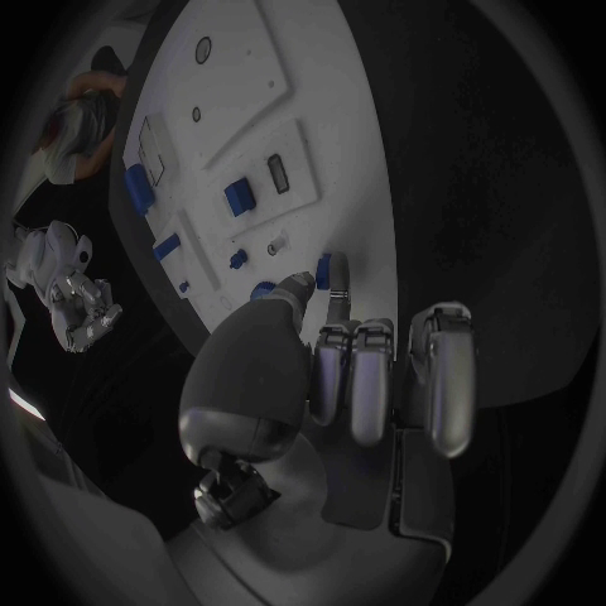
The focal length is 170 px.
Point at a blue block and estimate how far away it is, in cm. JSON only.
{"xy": [239, 195], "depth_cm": 12.1}
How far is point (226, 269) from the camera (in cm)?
21.4
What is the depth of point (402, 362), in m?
0.19
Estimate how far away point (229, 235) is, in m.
0.17
